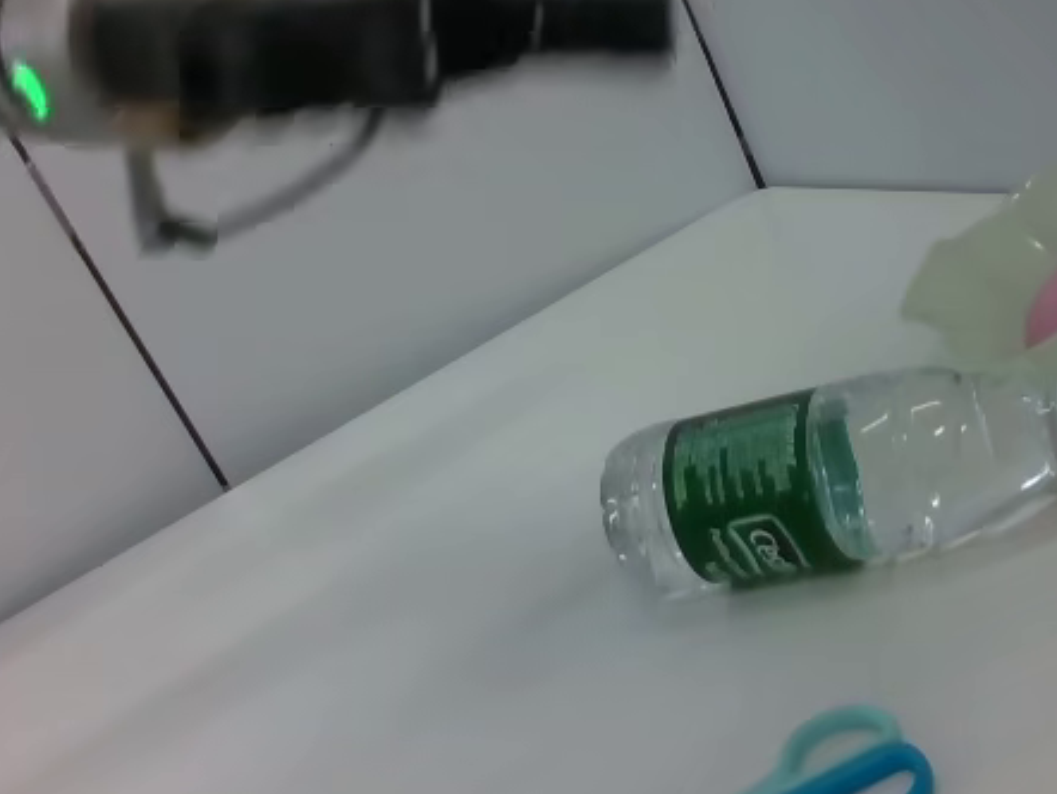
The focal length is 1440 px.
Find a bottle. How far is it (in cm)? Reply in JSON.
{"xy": [895, 465], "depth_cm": 45.2}
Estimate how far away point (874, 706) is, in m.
0.42
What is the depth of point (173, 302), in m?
0.87
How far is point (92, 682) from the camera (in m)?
0.68
